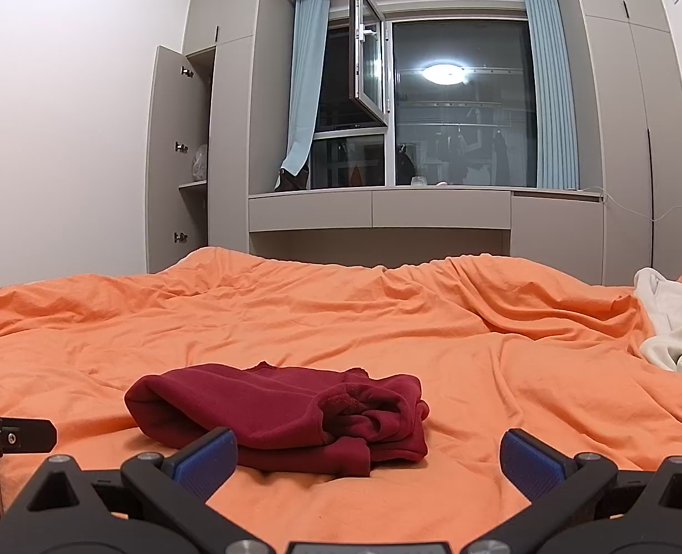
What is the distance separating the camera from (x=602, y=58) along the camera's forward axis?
1609 mm

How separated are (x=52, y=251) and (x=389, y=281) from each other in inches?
63.48

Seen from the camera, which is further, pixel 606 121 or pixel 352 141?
pixel 352 141

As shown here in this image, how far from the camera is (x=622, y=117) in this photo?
1.610m

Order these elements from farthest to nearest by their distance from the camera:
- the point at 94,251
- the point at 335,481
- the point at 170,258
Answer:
the point at 170,258 → the point at 94,251 → the point at 335,481

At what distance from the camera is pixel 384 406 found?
0.326 meters

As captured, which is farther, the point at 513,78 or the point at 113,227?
the point at 513,78

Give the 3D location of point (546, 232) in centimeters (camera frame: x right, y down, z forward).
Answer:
(97.3, -23.9, 179.2)

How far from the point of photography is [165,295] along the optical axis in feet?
4.115

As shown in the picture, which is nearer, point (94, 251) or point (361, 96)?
point (94, 251)

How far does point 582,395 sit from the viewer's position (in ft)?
1.419

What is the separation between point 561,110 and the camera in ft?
6.886

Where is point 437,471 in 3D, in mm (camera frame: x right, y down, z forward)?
(76, 153, 294)

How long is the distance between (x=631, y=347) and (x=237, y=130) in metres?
2.226

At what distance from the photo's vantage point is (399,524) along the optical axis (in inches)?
8.74

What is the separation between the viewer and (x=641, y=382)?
0.413 m

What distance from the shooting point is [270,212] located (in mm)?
2234

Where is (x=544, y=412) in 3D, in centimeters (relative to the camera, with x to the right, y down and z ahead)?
(25.8, 16.6, 45.5)

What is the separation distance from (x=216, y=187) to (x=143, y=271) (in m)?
0.646

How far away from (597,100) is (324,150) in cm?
185.2

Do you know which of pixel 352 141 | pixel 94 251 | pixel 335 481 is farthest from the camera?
pixel 352 141

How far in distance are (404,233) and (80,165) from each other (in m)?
1.744

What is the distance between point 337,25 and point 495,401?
2968 mm
